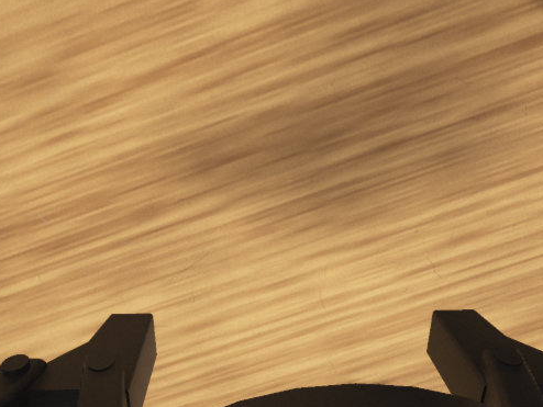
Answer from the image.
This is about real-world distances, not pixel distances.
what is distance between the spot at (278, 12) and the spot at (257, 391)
~154 mm

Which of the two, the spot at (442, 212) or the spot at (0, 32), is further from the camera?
The spot at (442, 212)

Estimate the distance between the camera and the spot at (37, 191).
~176 mm

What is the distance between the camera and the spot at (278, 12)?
~166 mm

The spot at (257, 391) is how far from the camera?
~205 mm

